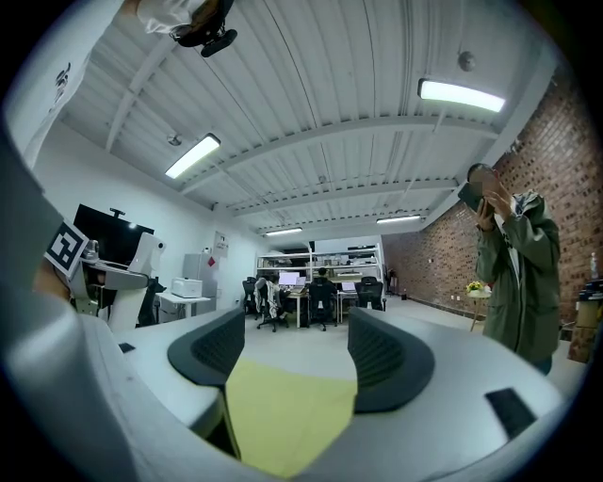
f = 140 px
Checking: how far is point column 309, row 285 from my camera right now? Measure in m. 2.87
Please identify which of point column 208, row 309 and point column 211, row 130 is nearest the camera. point column 211, row 130
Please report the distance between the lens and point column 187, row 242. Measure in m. 2.54
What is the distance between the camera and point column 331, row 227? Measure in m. 4.56
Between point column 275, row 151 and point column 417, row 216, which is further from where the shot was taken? point column 417, row 216
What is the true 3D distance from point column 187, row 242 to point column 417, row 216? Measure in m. 5.28
